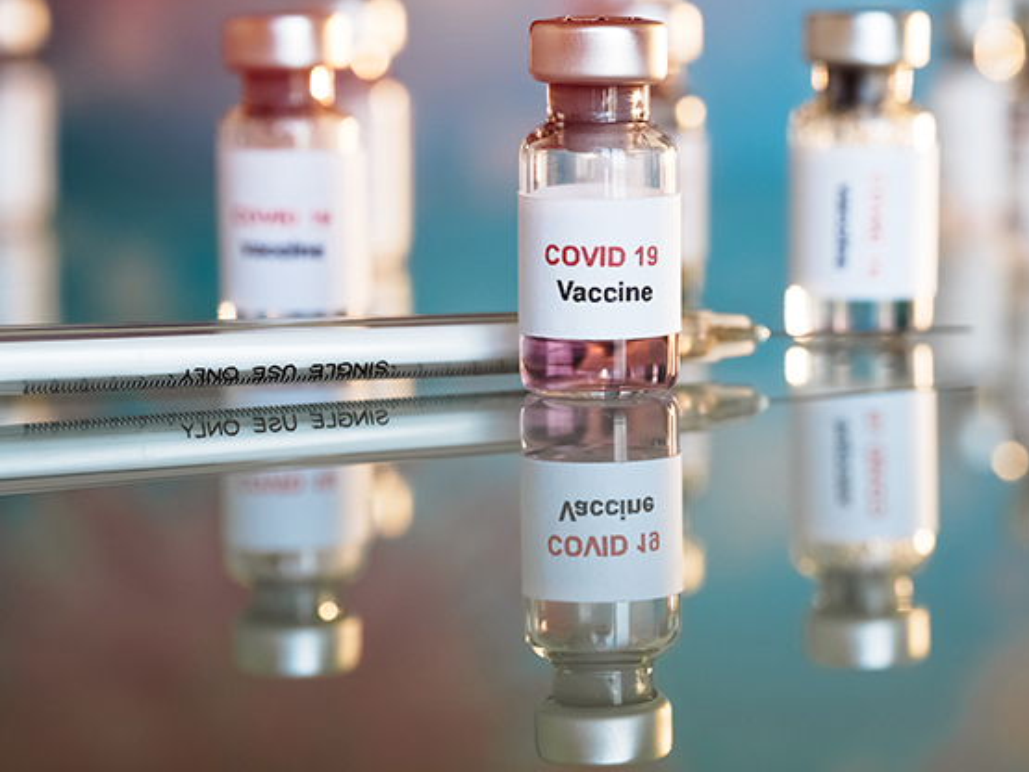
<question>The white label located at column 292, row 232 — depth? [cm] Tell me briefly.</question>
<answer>Roughly 34.1 cm from the viewpoint.</answer>
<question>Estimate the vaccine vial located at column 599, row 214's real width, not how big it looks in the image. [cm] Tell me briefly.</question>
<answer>About 1.6 cm.</answer>
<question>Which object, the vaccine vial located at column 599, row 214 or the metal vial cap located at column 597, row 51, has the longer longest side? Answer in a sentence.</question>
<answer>The bigger one is the vaccine vial.</answer>
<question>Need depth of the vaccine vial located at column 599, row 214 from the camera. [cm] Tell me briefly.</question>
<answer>About 29.5 cm from the camera.</answer>
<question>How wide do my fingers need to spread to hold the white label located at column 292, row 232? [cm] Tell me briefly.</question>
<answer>Probably around 1.8 cm.</answer>
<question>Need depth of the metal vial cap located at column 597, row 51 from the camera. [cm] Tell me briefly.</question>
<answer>29.3 cm or so.</answer>
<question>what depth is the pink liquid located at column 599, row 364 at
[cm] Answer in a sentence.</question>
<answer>Its depth is about 30.1 cm.</answer>
